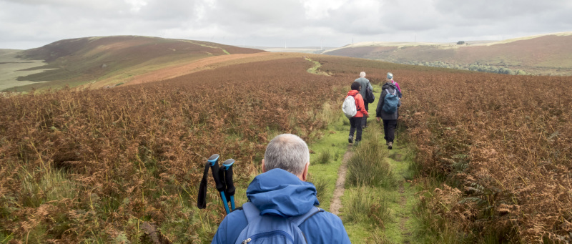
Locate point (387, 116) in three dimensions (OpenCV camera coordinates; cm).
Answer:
(303, -15, 835)

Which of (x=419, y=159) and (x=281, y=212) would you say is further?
(x=419, y=159)

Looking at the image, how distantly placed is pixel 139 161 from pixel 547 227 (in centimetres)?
563

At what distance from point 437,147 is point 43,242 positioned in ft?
21.0

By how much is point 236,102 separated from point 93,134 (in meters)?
5.37

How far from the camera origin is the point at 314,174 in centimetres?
651

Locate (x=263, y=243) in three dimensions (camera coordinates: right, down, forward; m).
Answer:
(-0.12, 0.65, 1.50)

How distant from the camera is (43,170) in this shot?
432cm

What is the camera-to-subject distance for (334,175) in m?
6.56

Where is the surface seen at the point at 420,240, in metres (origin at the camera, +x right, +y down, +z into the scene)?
(1.90, 1.67, 3.93)

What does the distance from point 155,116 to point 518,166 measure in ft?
25.6

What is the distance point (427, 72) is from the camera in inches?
1449

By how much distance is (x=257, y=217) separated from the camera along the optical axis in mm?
1567

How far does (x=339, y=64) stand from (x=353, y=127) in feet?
129

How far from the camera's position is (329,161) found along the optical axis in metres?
7.42

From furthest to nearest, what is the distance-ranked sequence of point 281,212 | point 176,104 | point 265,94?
point 265,94
point 176,104
point 281,212

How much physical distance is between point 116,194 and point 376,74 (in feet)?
105

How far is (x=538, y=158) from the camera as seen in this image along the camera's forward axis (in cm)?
415

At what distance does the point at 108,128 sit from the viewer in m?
6.70

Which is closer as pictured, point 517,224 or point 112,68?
point 517,224

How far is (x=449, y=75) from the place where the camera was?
25.5m

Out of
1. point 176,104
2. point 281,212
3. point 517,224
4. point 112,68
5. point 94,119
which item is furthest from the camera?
point 112,68

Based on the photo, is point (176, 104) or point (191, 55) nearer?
point (176, 104)
